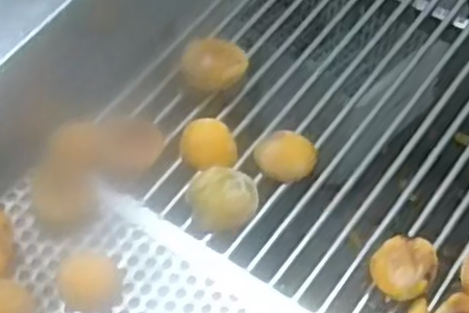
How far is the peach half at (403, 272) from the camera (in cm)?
63.0
